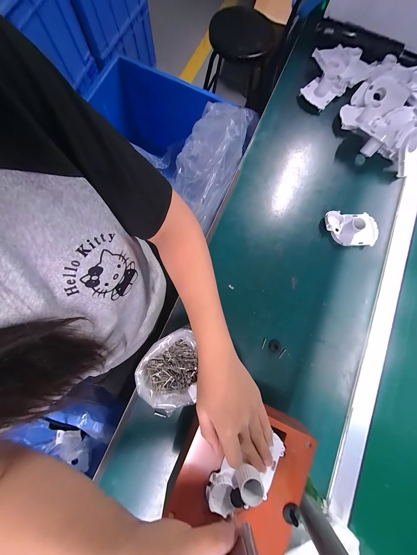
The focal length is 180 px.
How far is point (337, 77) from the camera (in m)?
0.39
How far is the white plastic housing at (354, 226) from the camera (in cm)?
35.2
